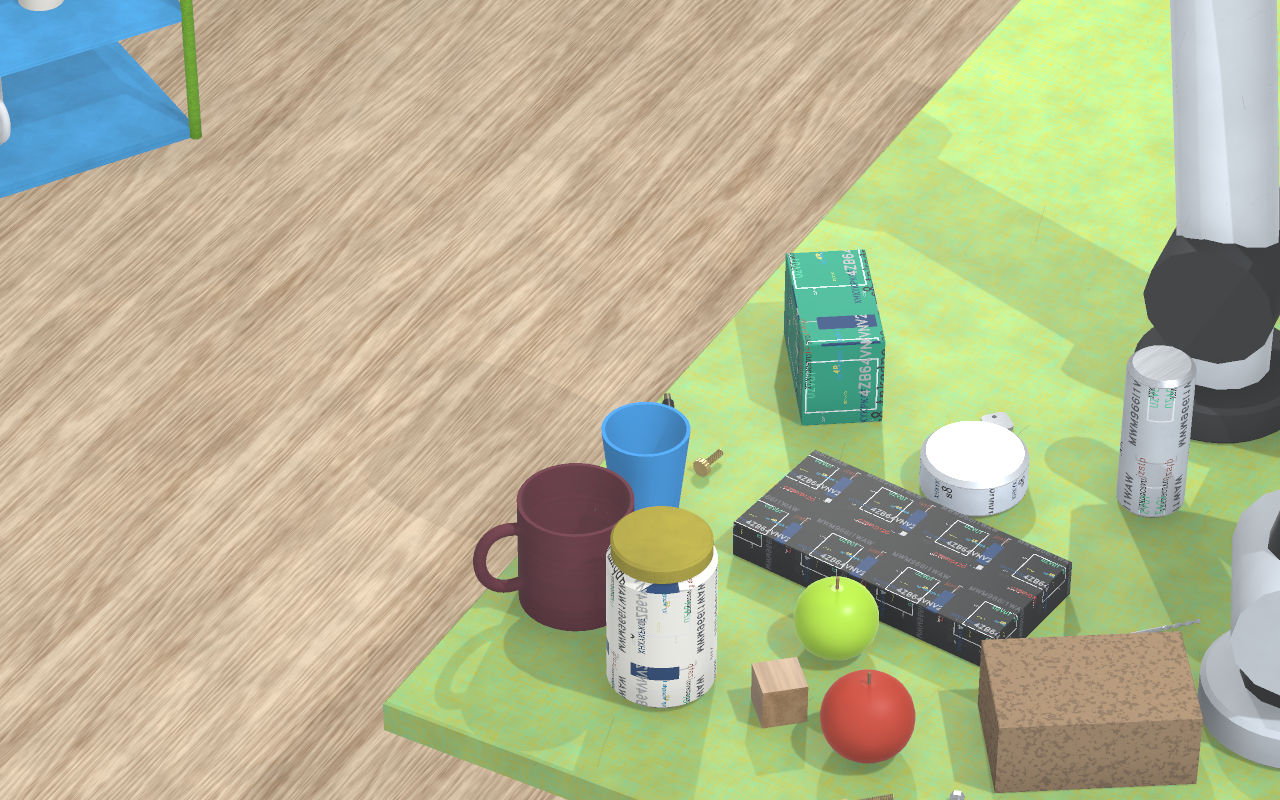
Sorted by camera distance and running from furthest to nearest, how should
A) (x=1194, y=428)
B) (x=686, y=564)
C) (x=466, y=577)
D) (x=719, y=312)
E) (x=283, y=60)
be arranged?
(x=283, y=60) → (x=719, y=312) → (x=466, y=577) → (x=1194, y=428) → (x=686, y=564)

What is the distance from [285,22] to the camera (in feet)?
17.348

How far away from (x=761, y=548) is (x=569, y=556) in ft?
0.564

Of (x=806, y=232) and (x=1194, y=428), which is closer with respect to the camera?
(x=1194, y=428)

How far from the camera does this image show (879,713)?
3.264 m

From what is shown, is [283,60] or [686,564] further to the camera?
[283,60]

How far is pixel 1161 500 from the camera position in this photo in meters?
3.514

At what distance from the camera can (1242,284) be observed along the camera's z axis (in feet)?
11.521

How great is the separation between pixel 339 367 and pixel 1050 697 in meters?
1.634

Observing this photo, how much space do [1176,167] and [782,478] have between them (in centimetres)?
39.2

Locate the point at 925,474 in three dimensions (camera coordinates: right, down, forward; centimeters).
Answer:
(22.2, 5.8, 353.3)

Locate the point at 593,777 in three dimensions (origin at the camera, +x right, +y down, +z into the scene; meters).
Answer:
(-0.034, 0.274, 3.292)

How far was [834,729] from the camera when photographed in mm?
3274

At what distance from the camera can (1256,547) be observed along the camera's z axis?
3265mm

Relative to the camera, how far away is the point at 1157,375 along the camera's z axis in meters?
3.453

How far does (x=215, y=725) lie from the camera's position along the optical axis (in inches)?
169.80

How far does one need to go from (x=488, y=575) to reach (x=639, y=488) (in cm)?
14.1

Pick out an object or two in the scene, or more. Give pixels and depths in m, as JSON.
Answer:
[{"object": "mug", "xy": [561, 544], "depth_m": 3.371}, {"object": "cup", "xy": [648, 451], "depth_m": 3.516}]
